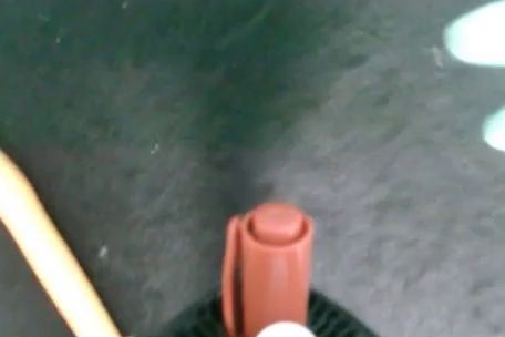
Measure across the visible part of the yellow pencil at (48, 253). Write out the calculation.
Physical size ≈ 1.4 cm
Edge pixels: (30, 266), (66, 243)
Size in pixels = √((66 − 30)² + (266 − 243)²) = 43 px
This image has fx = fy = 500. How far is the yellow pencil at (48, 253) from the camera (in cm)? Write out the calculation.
Distance from the camera = focal length × physical size ÷ size in pixels = 500 × 1.4 ÷ 43 = 16.3 cm
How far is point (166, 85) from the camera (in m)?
0.157
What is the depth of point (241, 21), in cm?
15.1
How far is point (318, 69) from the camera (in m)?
0.155
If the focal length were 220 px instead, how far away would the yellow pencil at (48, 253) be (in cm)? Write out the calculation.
Distance from the camera = focal length × physical size ÷ size in pixels = 220 × 1.4 ÷ 43 = 7.2 cm
